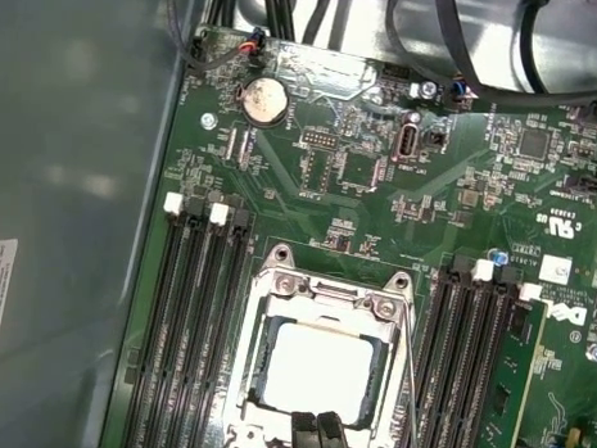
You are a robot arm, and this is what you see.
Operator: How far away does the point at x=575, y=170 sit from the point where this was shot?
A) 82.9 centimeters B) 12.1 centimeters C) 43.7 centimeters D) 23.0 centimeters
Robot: D) 23.0 centimeters
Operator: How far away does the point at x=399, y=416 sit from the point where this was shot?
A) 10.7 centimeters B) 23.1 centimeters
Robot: B) 23.1 centimeters
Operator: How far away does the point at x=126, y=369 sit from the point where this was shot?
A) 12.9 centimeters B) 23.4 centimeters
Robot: B) 23.4 centimeters
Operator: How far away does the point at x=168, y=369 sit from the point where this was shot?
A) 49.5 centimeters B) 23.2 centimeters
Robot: B) 23.2 centimeters
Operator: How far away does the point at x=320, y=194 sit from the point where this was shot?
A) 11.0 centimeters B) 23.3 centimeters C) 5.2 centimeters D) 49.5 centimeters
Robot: B) 23.3 centimeters
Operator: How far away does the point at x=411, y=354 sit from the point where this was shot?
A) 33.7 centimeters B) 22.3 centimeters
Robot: B) 22.3 centimeters
